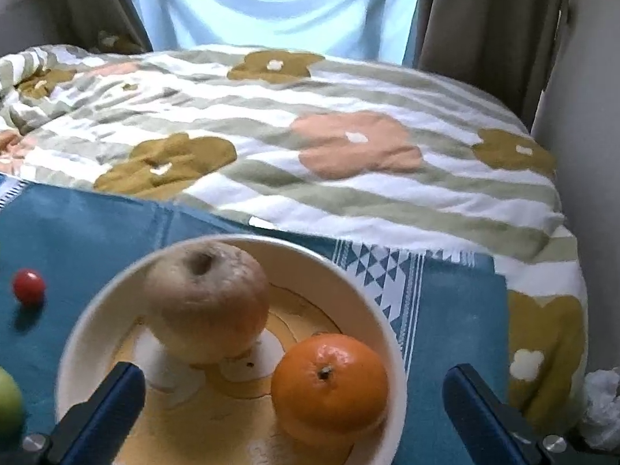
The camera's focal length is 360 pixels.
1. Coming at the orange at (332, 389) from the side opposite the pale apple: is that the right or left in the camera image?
Right.
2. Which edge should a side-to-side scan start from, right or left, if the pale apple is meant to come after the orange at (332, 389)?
Right.
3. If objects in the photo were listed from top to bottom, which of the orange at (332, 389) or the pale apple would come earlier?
The pale apple.
